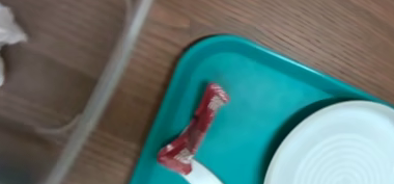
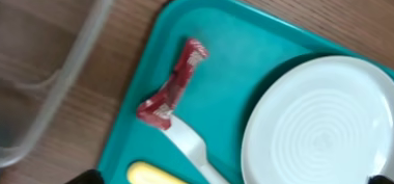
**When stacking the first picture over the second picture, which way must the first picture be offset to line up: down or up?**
up

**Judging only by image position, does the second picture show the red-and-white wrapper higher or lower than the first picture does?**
higher

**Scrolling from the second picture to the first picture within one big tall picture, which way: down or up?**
up

